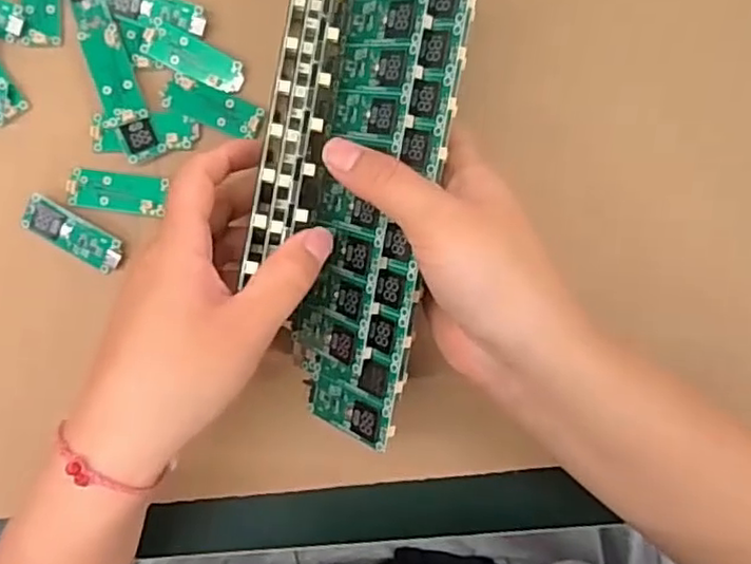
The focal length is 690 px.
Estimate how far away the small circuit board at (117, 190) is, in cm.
33.8
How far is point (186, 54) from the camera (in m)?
0.336
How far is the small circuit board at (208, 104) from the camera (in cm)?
33.7
